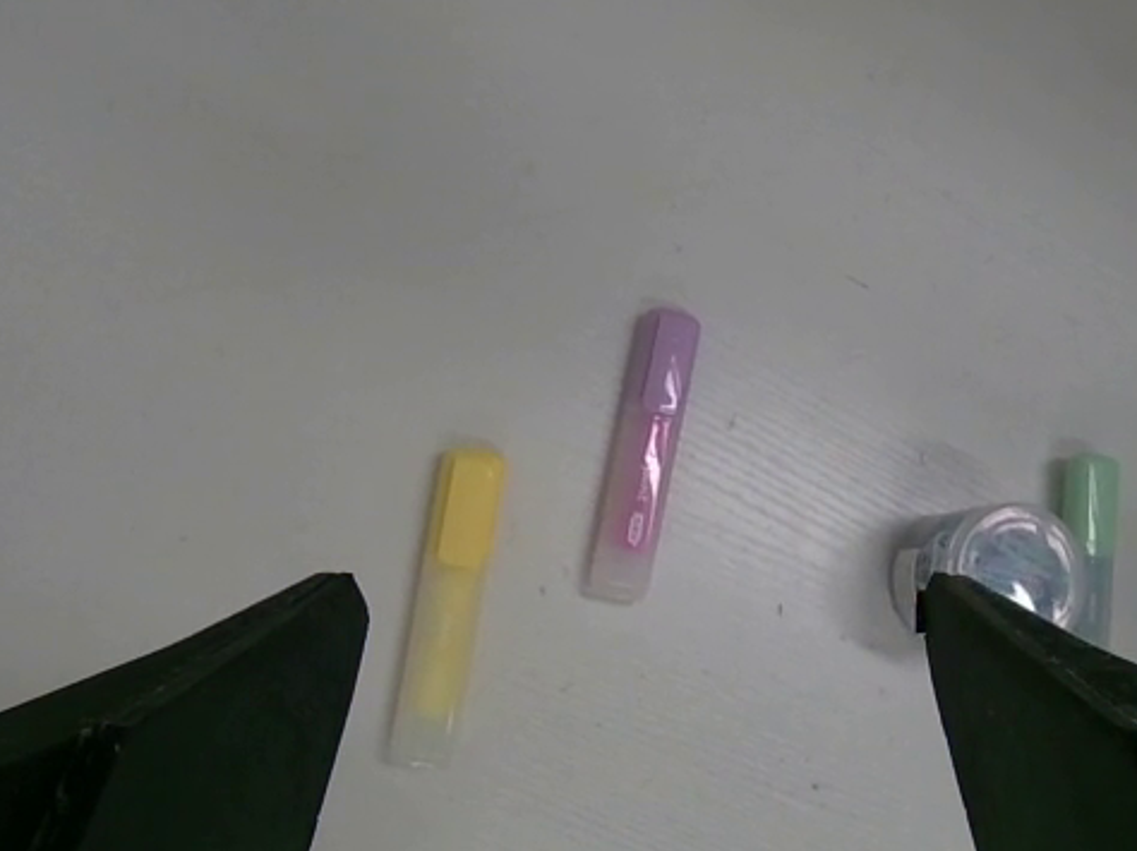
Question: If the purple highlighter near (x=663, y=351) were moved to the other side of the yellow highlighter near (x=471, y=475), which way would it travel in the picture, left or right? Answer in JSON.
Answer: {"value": "left"}

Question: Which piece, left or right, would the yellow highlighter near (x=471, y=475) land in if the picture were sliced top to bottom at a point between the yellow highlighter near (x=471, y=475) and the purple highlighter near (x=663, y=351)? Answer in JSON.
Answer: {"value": "left"}

